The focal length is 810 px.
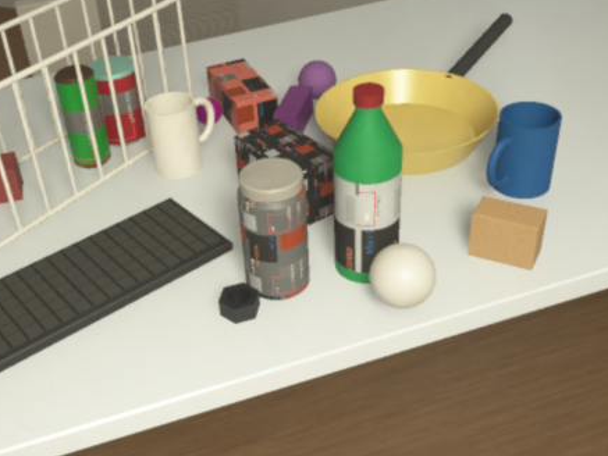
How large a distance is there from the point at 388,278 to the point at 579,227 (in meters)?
0.271

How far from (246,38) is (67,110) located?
0.476 m

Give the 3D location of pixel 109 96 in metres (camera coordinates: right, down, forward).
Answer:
(-0.267, -0.180, 1.099)

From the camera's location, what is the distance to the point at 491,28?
49.08 inches

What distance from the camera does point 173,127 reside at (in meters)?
1.028

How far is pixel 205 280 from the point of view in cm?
89.9

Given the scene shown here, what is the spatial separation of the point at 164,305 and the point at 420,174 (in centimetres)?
38.3

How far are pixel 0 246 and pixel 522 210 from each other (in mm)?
601

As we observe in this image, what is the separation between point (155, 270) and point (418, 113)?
1.583 ft

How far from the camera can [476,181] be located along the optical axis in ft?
3.407

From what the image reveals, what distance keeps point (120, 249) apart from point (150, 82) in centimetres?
47.2

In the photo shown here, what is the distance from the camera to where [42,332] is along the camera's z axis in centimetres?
81.5

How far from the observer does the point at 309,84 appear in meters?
1.203

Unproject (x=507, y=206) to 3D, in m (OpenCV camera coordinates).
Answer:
(0.215, -0.023, 0.895)

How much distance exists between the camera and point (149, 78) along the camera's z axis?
132.7cm

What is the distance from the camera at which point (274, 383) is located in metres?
0.796

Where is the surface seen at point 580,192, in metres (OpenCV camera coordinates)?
(0.327, -0.042, 1.010)

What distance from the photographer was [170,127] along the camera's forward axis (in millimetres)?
1028
